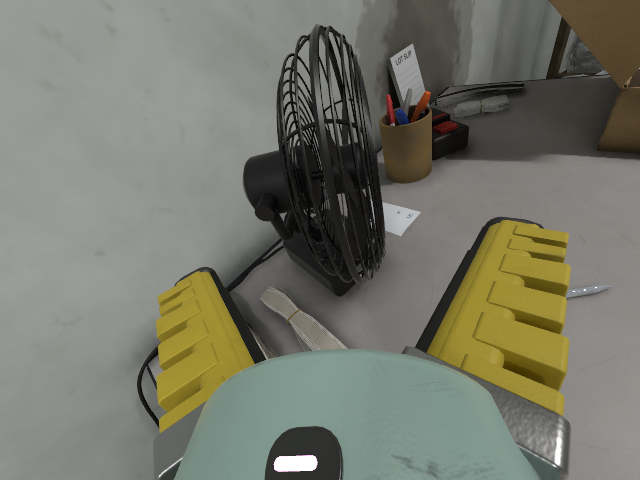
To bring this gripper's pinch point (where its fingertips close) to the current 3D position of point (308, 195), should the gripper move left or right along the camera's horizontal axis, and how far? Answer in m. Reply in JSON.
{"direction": "left", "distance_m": 0.021}

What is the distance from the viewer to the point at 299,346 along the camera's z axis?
310 millimetres

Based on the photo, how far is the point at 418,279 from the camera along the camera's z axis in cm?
32.9

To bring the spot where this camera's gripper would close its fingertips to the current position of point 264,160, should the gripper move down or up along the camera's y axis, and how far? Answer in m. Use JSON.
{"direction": "up", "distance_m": 0.088}

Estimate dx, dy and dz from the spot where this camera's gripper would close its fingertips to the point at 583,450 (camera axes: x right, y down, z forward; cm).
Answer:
(18.2, 13.9, 7.1)

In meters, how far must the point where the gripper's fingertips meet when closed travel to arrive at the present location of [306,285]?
0.265

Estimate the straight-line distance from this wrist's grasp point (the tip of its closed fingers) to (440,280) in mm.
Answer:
248

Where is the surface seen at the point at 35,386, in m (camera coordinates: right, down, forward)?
(-0.329, 0.169, 0.297)

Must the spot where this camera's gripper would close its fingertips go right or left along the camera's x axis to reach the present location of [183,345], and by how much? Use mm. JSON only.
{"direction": "left", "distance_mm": 51}

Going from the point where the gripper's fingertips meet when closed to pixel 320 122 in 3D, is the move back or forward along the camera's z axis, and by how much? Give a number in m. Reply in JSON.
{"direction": "forward", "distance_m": 0.023}

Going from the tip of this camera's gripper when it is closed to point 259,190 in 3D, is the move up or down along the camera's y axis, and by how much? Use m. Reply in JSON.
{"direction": "up", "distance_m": 0.060}

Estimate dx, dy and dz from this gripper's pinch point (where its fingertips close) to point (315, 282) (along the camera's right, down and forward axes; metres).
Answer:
(-0.017, 0.047, 0.257)

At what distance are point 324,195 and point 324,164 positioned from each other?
16.9 cm

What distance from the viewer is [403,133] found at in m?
0.419

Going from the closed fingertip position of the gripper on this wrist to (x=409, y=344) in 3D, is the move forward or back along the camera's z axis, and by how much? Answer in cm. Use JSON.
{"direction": "forward", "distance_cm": 15.9}

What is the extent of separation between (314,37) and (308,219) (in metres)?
0.128

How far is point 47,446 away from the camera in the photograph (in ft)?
1.062

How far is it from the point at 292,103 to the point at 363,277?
167mm

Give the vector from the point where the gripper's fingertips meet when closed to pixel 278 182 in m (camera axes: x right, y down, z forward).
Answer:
(-0.048, -0.066, 0.115)

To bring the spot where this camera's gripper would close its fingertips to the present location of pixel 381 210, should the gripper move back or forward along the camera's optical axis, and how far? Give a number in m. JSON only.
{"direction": "forward", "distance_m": 0.080}
